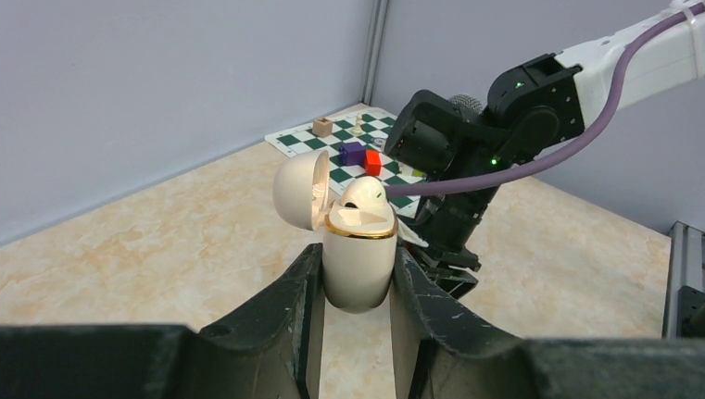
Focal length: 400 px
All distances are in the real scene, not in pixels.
**Compute the norm of the vector from the spot at pixel [224, 332] to the spot at pixel [238, 23]. Roughly is fine. Reply in plain English.**
Estimated: 0.68m.

**Depth of the spot at pixel [687, 188] from the viewer? Roughly is fine. Reply in plain English.**
Roughly 0.72m.

**which is deeper the spot at pixel [167, 220] or the spot at pixel [597, 18]
Reply in plain English.**
The spot at pixel [597, 18] lies farther out.

**distance from camera to the spot at pixel [195, 299]? Roughly is fine. Reply in plain English.**
0.47m, roughly.

**Farther one, the spot at pixel [238, 23] or the spot at pixel [224, 332]? Reply in plain English.**
The spot at pixel [238, 23], by depth.

**how far is the spot at pixel [687, 188] from the spot at pixel [488, 64] in real life
Roughly is fine. Reply in plain English.**
That's roughly 0.44m.

**Find the distance between the spot at pixel [488, 64] and the camera. Roughly is fine. Reply in plain English.**
About 0.85m from the camera.

**Distance from the spot at pixel [597, 18] to the spot at pixel [167, 220]? Roughly is fine. Reply in plain English.**
My estimate is 0.79m.

